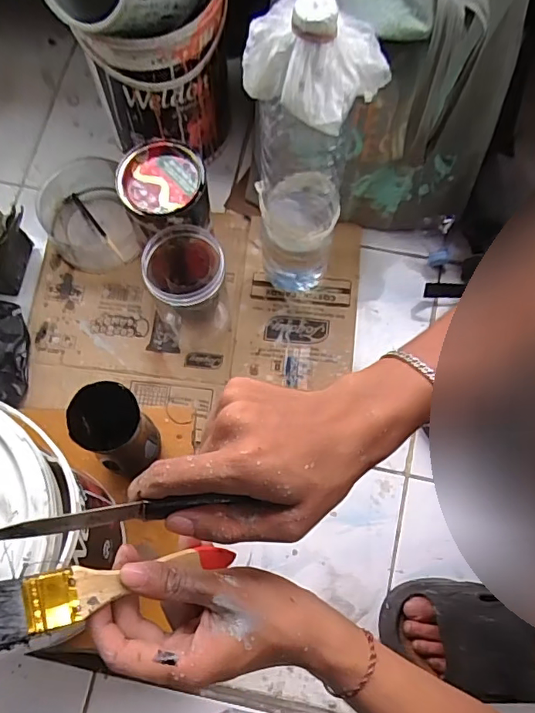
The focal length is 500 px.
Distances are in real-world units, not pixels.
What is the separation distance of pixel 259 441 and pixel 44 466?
14.7 centimetres

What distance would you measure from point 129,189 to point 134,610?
0.471 metres

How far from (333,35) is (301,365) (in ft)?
1.087

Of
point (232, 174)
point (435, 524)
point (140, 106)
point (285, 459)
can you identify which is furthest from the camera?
point (232, 174)

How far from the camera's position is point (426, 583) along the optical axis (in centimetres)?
51.5

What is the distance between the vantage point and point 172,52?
648 mm

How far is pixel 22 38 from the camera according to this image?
33.49 inches

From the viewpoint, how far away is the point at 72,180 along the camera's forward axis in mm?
758

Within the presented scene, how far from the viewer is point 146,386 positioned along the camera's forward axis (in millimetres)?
639

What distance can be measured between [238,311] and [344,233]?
175mm

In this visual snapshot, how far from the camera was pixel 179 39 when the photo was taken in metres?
0.638

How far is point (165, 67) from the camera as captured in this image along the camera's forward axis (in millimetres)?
656

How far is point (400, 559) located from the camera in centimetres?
55.7

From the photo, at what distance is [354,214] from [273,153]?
194 mm

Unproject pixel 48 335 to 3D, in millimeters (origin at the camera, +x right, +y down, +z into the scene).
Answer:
(-289, -12, 667)

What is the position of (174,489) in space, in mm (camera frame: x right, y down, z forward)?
(-46, 70, 236)

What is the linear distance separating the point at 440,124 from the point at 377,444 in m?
0.453

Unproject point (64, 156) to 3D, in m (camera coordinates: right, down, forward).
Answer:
(-0.310, -0.278, 0.833)

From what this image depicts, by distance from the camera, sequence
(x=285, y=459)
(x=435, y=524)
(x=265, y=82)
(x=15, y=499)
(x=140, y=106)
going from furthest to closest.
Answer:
(x=140, y=106) → (x=435, y=524) → (x=265, y=82) → (x=15, y=499) → (x=285, y=459)

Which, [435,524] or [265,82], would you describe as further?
[435,524]

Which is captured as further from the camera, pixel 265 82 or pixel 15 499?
pixel 265 82

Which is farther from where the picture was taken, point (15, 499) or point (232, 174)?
point (232, 174)

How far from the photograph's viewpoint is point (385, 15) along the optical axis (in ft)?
1.708
